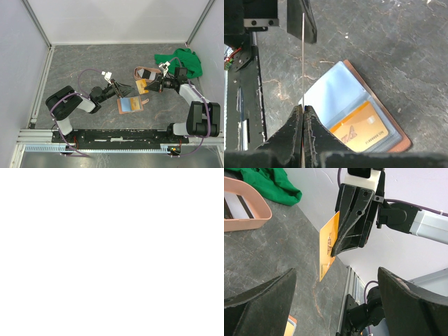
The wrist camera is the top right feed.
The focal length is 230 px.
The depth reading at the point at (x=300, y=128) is 10.0 centimetres.
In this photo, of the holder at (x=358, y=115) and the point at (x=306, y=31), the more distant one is the holder at (x=358, y=115).
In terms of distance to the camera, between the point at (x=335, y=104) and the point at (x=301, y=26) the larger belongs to the point at (x=335, y=104).
